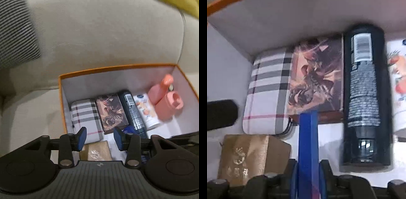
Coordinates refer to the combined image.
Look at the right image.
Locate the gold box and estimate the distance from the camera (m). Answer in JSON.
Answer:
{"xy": [253, 155], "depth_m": 0.209}

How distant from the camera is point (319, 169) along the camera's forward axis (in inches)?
4.70

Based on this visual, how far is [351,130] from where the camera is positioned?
0.617ft

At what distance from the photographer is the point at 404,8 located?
0.193 m

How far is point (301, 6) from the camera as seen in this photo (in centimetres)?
21.3

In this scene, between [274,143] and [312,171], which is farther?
[274,143]

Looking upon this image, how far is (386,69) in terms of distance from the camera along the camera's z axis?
0.203 meters

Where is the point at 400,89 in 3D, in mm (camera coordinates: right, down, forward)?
(79, -9, 189)

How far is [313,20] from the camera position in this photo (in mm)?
227

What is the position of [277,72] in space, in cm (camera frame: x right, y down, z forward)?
(-3.2, -3.0, 25.9)

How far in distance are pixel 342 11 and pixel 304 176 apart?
0.522 feet

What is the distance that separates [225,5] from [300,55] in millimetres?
96

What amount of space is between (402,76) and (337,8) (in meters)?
0.086

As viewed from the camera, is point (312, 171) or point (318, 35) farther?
point (318, 35)

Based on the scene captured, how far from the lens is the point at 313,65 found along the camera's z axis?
0.773 ft

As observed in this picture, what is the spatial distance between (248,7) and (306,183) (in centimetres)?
17.7

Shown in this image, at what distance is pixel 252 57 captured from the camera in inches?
11.57

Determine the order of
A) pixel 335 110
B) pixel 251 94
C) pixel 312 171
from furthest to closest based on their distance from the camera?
pixel 251 94, pixel 335 110, pixel 312 171
